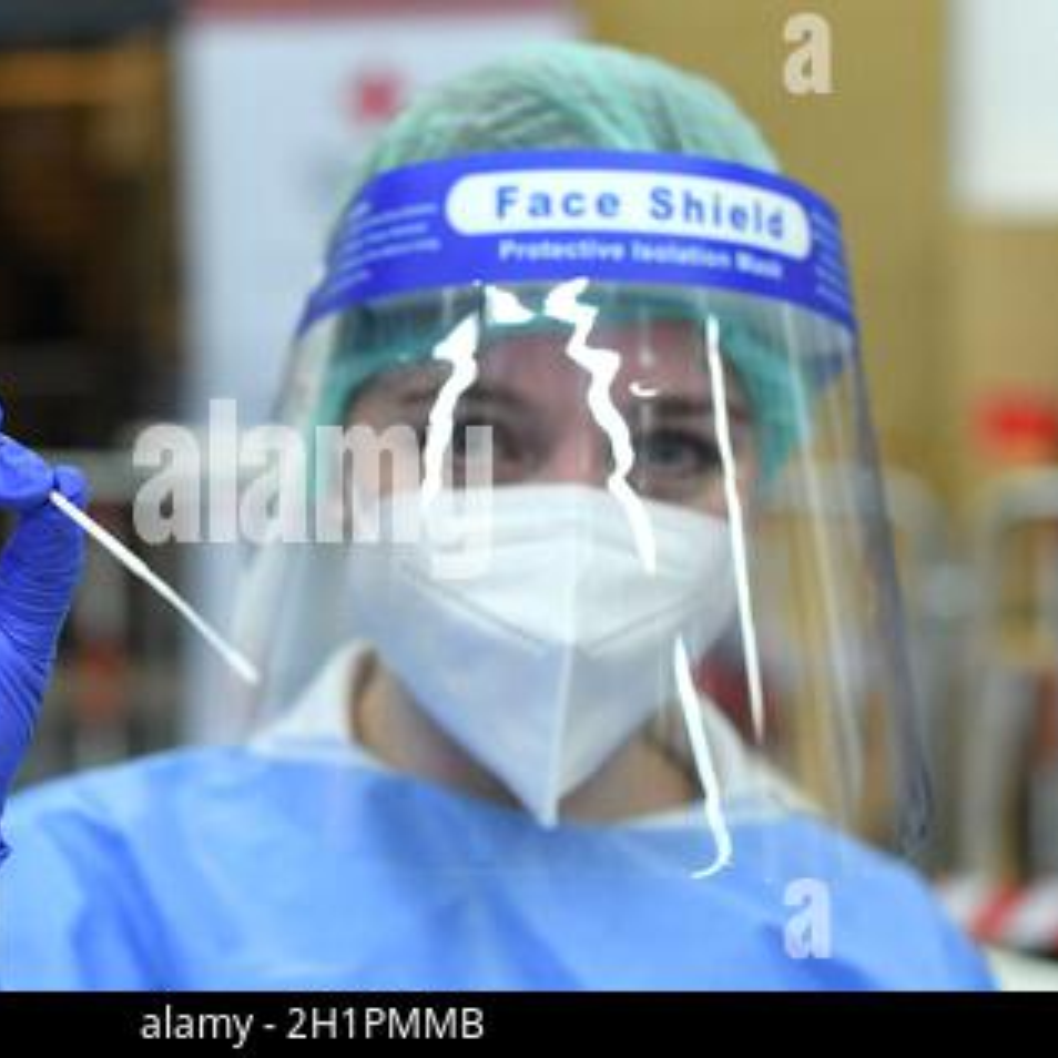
Prompt: Is the breadth of the face shield headband smaller than 2.3 centimeters? Return a boolean.
Response: false

Prompt: will need to grip the white n95 mask, how wide is it
Response: 13.0 centimeters

Prompt: Distance of the white n95 mask from the lens?
Response: 101.1 centimeters

Prompt: width of the face shield?
Response: 29.3 centimeters

